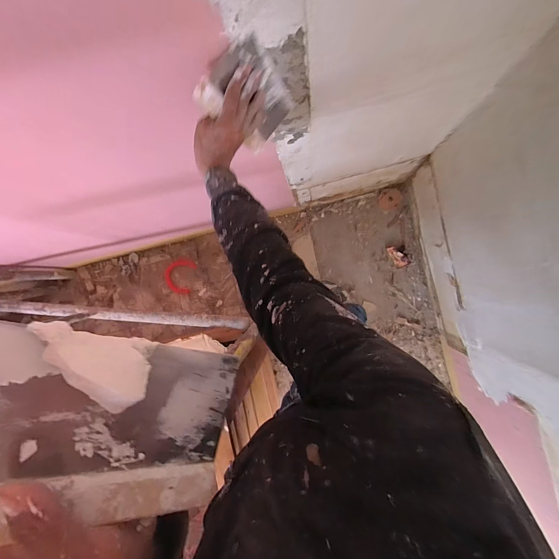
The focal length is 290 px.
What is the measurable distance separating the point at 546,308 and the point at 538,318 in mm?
41

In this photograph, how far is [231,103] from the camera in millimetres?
436

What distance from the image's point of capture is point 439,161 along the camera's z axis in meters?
0.97

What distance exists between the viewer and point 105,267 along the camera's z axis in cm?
160.2

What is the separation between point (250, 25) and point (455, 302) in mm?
1072

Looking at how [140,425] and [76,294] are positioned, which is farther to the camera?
[76,294]

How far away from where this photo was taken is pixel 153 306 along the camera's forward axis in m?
1.55

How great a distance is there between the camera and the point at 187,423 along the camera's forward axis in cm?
22.5

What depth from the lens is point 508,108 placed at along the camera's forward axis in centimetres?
64.2

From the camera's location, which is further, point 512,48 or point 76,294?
point 76,294

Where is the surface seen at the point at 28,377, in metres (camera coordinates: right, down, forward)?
(-0.146, 0.057, 0.167)

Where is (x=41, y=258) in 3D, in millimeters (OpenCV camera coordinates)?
(-1145, -103, 1384)

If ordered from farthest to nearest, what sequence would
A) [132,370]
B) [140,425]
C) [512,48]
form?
[512,48] → [140,425] → [132,370]

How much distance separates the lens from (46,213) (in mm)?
1312

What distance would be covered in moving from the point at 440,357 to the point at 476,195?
32.54 inches

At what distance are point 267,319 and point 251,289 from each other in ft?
0.22

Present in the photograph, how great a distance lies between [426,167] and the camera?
3.603 feet

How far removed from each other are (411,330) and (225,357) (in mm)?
1308

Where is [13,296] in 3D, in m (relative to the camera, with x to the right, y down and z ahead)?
(-1.332, 0.087, 1.441)

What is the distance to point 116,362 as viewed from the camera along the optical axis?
18.1 cm

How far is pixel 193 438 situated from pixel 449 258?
1.09m

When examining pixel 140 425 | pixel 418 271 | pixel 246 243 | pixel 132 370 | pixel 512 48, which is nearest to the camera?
pixel 132 370

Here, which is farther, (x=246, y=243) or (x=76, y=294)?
(x=76, y=294)
